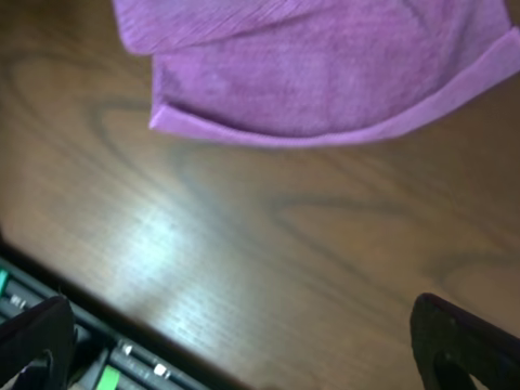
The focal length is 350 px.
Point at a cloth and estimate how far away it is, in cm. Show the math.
Pixel: (287, 74)
Edges: (154, 73), (512, 73)
Size in the image = 512 - 154 = 358 px
True size ≈ 28.2 cm
Depth = focal length × true size / size in the image = 350 × 28.2 / 358 = 27.6 cm
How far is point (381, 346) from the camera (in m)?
0.284
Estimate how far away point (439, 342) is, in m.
0.082
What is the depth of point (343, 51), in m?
0.281
